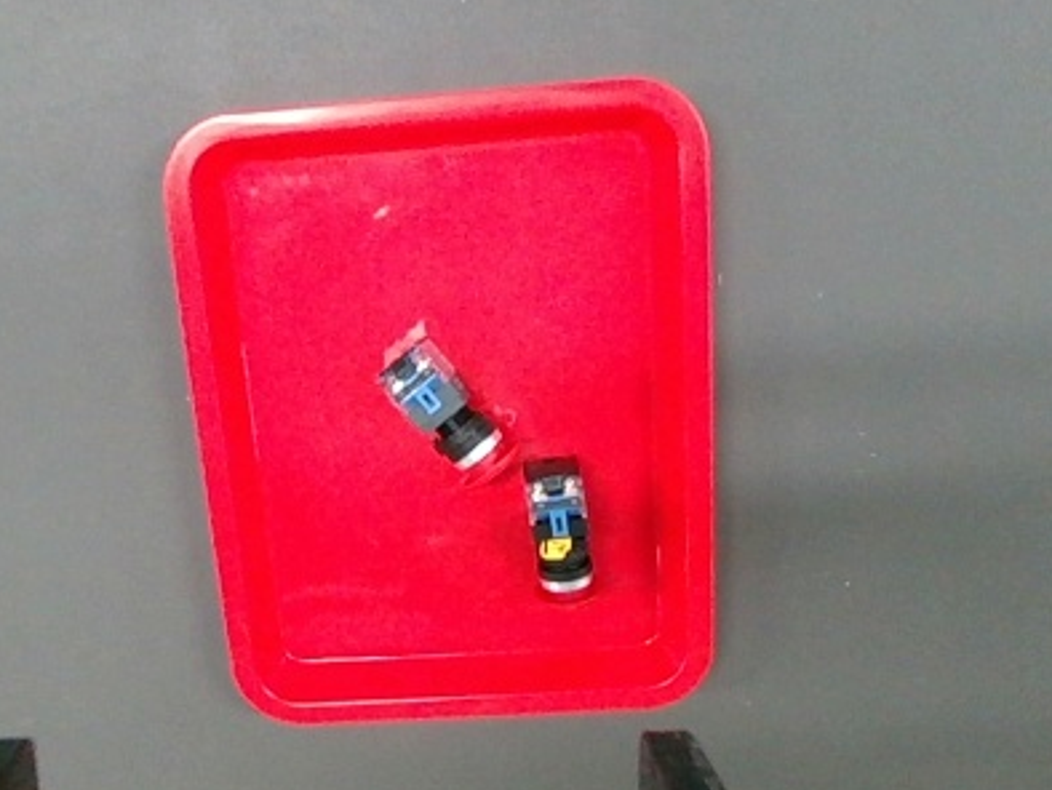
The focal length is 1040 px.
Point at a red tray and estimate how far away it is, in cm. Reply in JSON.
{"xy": [521, 220], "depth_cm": 53.1}
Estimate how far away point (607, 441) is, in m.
0.558
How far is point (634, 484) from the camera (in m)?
0.563
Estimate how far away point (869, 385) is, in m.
0.542
